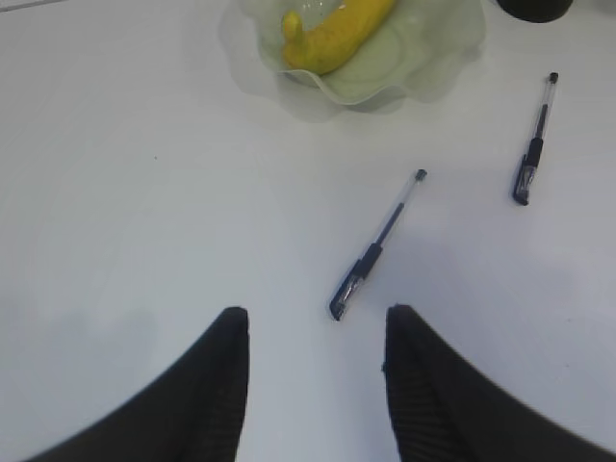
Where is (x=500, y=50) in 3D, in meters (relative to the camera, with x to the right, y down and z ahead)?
(0.190, -0.163, 0.472)

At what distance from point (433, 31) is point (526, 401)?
0.34 m

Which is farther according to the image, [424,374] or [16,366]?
[16,366]

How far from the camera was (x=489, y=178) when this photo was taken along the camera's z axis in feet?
1.35

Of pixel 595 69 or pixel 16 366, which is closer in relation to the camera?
pixel 16 366

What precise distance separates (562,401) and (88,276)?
363 mm

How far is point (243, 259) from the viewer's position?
38.1 cm

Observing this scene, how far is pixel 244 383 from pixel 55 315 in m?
0.31

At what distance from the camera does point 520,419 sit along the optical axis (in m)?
0.07

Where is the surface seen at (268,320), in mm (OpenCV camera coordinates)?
(-31, 80, 359)

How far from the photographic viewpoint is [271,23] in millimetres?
433

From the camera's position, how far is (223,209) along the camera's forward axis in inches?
15.79

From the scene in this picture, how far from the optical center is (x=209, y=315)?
0.36 metres

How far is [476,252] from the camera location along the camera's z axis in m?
0.38

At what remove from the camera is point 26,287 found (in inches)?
14.69

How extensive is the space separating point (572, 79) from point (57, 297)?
1.619 ft

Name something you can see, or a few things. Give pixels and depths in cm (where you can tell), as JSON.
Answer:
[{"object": "white tabletop", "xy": [136, 221], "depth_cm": 39.7}, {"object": "black-capped clear pen", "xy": [378, 245]}]

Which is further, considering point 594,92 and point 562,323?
point 594,92
